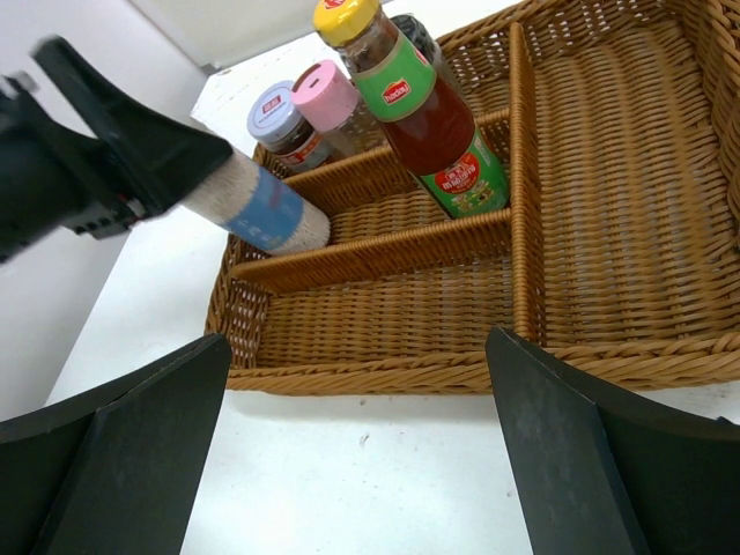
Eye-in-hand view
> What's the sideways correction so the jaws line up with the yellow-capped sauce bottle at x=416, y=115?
3.1 cm right, approximately.
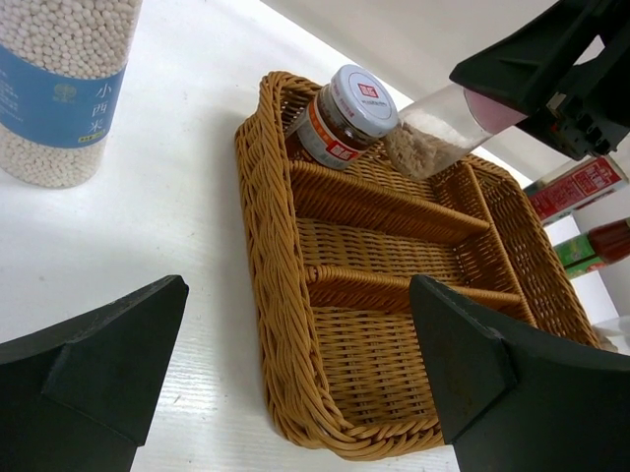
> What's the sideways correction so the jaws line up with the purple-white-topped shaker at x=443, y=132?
10.8 cm right, approximately.
